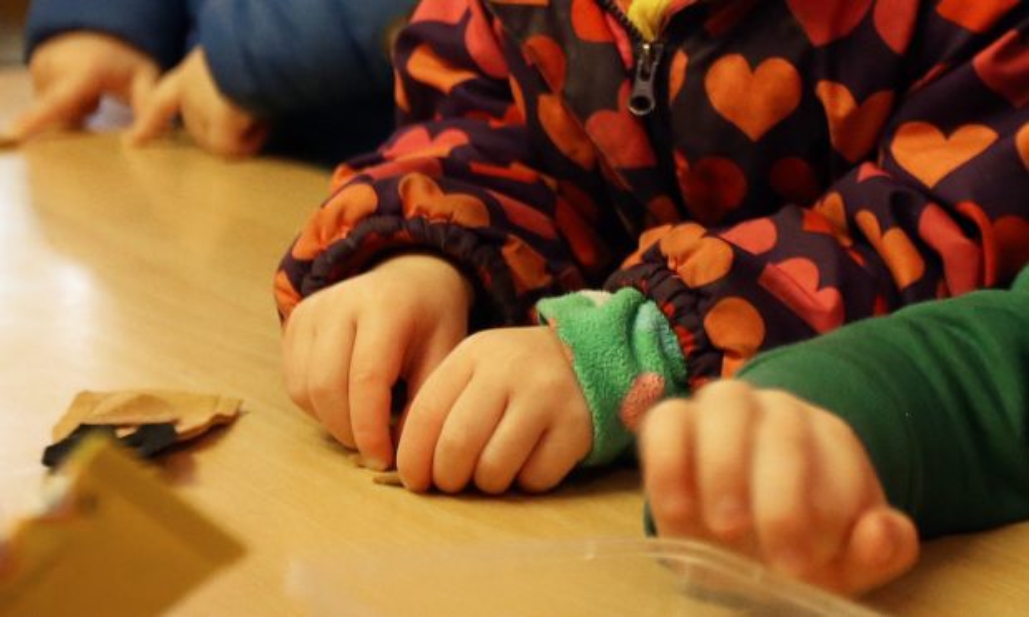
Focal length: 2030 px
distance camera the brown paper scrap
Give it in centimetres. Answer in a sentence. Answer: I'd say 69.7 centimeters.
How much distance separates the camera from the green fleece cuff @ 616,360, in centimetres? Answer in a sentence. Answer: I'd say 66.8 centimeters.
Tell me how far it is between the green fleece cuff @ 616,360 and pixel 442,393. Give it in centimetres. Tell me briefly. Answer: About 5.9 centimeters.
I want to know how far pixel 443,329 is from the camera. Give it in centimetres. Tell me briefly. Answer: Around 71.3 centimeters.
